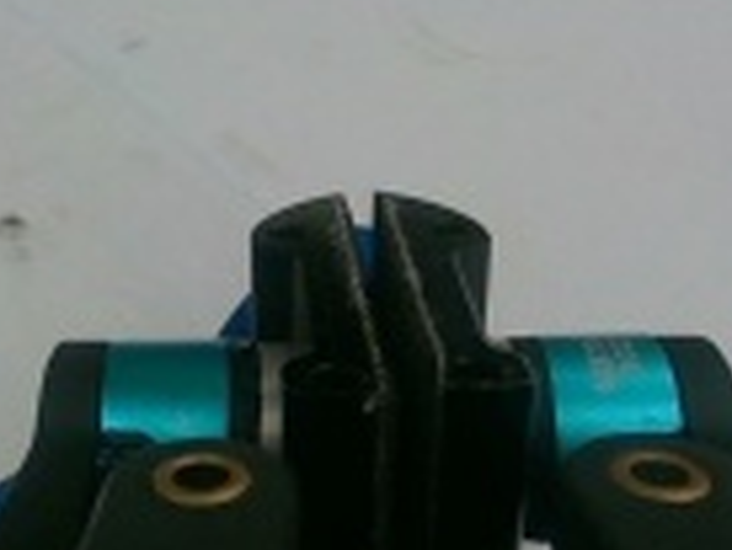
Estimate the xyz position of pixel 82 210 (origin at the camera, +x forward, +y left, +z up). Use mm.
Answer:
(228, 57, 13)

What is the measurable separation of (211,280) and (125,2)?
8.9cm

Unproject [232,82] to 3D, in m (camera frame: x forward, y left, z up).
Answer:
(0.252, 0.030, 0.042)

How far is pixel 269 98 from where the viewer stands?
0.815 feet

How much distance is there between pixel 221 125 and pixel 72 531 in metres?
0.17

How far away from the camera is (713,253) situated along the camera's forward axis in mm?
221

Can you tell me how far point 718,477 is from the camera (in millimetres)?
79

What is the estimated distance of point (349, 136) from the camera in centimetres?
24.1

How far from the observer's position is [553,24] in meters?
0.26

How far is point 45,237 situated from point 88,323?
2.4 centimetres

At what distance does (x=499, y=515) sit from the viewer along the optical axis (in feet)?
0.29

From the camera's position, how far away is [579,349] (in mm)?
95

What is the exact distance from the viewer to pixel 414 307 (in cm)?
9.8

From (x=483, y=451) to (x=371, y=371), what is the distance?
0.01 m

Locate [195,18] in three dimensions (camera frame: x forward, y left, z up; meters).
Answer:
(0.266, 0.040, 0.059)

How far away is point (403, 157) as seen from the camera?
0.24 m
